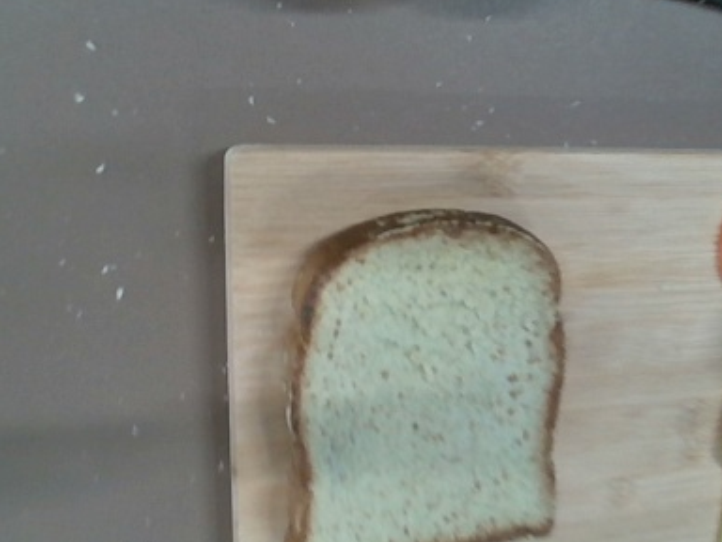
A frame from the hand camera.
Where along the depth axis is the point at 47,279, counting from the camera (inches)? 10.1
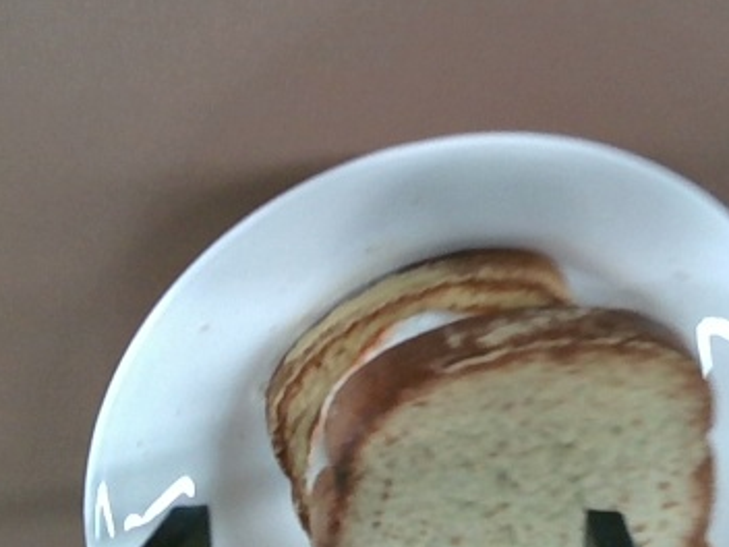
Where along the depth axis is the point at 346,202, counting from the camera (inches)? 8.3
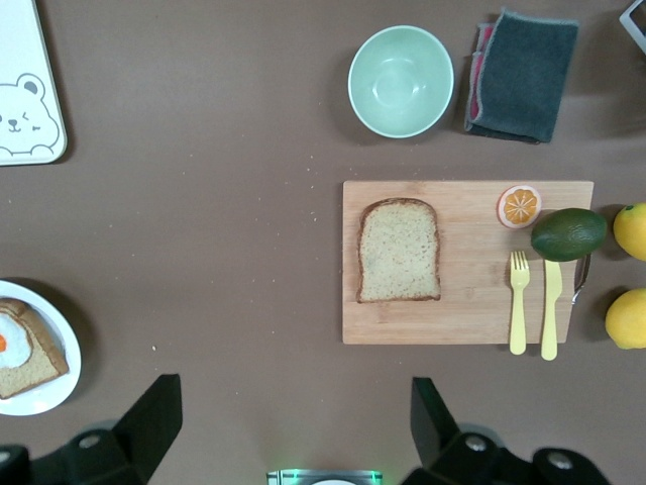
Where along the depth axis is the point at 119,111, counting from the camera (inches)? 20.0
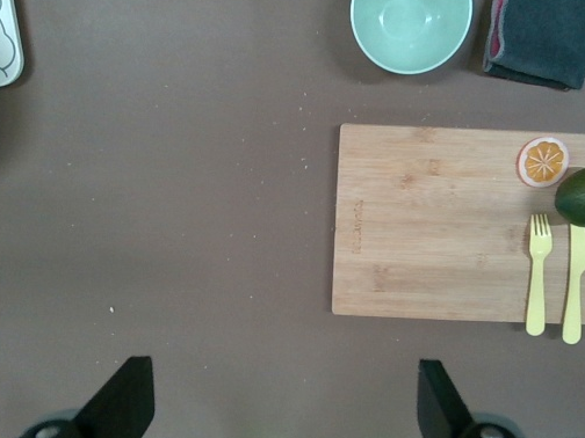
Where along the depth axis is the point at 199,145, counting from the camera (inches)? 21.2
